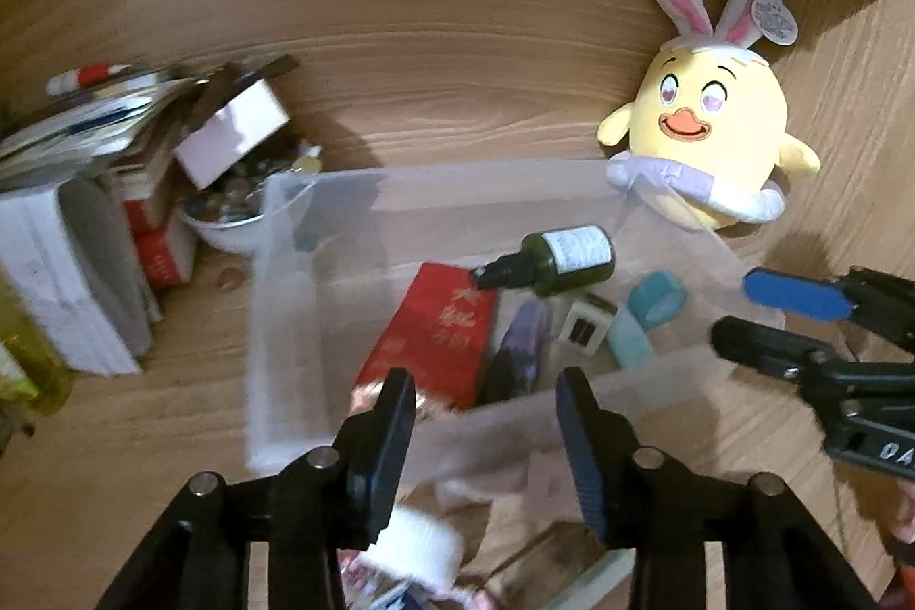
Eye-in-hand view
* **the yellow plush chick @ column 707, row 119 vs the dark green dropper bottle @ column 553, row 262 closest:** dark green dropper bottle
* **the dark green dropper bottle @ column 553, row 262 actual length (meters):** 0.093
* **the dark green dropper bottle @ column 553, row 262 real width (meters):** 0.038
